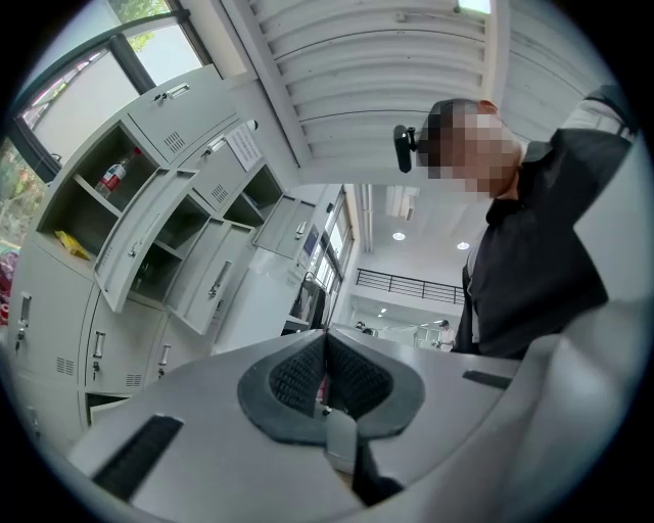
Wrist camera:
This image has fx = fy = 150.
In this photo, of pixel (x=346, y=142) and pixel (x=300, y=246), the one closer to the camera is pixel (x=300, y=246).
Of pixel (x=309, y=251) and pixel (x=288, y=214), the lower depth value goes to pixel (x=288, y=214).
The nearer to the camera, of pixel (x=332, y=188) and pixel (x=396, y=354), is pixel (x=396, y=354).
